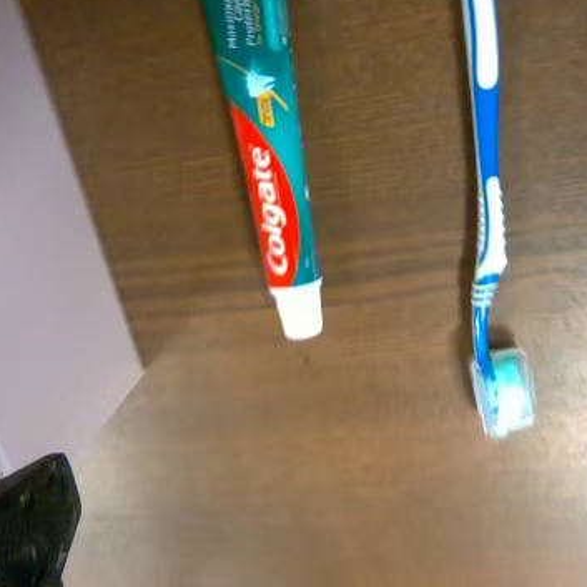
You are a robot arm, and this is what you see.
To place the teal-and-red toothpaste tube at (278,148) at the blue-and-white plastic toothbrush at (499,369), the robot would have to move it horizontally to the right in the image.
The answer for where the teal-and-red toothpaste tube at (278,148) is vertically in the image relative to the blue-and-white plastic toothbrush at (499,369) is up.
